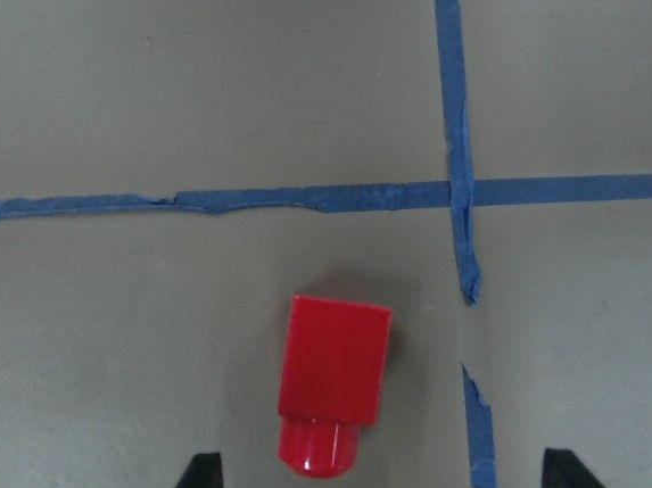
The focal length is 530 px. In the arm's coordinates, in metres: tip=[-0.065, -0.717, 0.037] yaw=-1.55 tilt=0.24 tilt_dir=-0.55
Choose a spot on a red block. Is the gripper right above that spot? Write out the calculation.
Red block: pixel (328, 382)
Where the gripper would land: (360, 437)
Gap right in the picture ≈ -0.014 m
Gap up in the picture ≈ 0.024 m
Picture right, in the arm's axes = (cos(yaw), sin(yaw)) = (cos(-1.55), sin(-1.55)) = (0.021, -1.000)
Picture up, in the arm's axes = (-sin(yaw), cos(yaw)) = (1.000, 0.021)
Move = gap right × picture right + gap up × picture up = -0.014 × (0.021, -1.000) + 0.024 × (1.000, 0.021) = (0.024, 0.015) m
Goal = tip + move = (-0.065, -0.717) + (0.024, 0.015) = (-0.041, -0.702) m
Length of the move = √(0.024² + 0.015²) = 0.028 m
Lined up (within 0.02 m)? 0.028 ≥ 0.02, so no
